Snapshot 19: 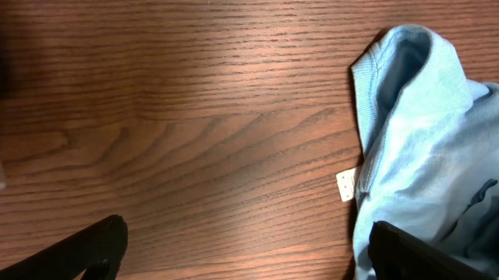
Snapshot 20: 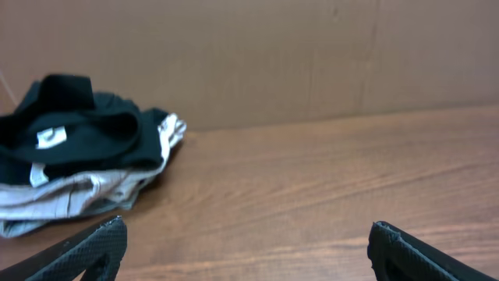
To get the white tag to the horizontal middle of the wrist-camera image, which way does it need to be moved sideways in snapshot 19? Left.
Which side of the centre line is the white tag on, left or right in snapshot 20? Left.
